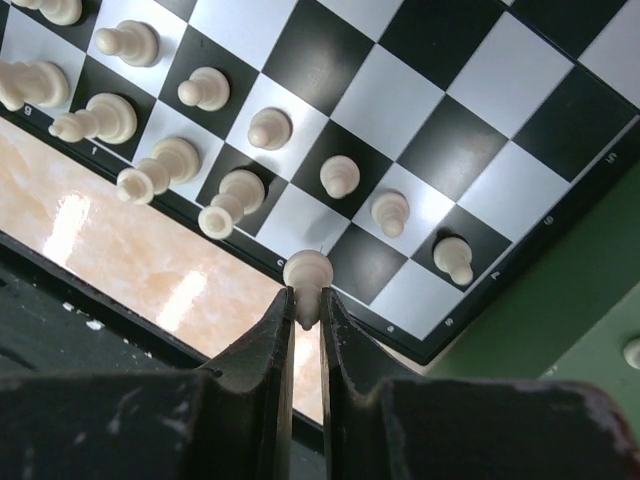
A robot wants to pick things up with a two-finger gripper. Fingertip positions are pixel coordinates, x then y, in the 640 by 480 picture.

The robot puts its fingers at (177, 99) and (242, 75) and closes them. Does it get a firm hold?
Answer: Yes

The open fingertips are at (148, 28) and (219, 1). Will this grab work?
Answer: No

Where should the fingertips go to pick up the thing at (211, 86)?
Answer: [[170, 98], [250, 76]]

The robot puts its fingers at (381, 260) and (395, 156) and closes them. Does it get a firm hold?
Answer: Yes

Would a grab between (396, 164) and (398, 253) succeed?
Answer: Yes

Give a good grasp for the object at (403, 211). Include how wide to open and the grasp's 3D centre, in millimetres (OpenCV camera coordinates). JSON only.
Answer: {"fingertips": [[391, 241], [393, 178]], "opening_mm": 28, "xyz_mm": [30, -13, 162]}

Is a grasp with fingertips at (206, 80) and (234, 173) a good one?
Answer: No

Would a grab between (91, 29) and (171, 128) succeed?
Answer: No

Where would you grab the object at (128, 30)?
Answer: [[96, 50], [171, 35]]

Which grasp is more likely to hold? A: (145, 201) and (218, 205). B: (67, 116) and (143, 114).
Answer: B

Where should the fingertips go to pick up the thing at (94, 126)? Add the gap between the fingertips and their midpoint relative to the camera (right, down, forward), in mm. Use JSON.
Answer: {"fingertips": [[70, 148], [140, 93]], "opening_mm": 41, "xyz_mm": [-86, -49, 156]}

